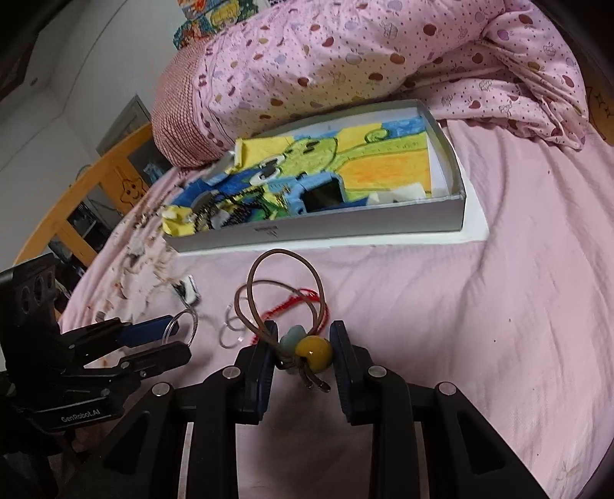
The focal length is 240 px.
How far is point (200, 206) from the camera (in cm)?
26.9
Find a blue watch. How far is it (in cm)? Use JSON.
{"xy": [321, 193], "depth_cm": 19.0}
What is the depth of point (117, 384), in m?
0.098
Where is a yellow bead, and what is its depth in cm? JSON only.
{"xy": [313, 353], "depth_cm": 10.3}
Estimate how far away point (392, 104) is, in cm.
27.1
